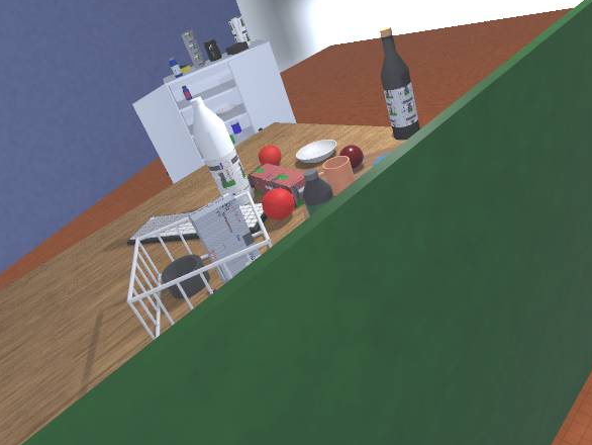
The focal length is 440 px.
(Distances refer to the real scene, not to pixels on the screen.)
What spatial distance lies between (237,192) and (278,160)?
22.6 cm

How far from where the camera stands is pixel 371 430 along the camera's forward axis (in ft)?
1.908

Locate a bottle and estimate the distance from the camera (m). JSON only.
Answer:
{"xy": [219, 153], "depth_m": 1.152}

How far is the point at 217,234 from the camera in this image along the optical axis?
840 mm

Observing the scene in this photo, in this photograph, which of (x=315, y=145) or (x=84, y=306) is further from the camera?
(x=315, y=145)

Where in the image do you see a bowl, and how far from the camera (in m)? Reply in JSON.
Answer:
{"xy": [316, 151], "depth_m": 1.381}

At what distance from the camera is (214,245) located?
0.844 metres

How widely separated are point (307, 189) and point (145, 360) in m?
0.600

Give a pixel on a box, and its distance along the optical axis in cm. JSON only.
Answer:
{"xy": [224, 234], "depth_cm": 84.8}

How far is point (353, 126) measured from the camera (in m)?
1.476

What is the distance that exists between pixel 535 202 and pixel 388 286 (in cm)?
41.7

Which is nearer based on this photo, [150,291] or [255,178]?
[150,291]

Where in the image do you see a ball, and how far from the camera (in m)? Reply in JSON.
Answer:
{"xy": [353, 155], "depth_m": 1.159}

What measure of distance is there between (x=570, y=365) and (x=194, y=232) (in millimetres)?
1041

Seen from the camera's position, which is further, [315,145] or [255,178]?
[315,145]

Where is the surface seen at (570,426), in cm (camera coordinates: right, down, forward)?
(74.4, 55.2, 119.6)

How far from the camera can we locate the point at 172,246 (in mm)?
1165

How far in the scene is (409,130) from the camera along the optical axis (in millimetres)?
1240

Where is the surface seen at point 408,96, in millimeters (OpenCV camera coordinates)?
(307, -344, 1195)

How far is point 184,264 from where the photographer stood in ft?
3.267

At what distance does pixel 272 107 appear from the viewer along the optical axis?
112.51 inches
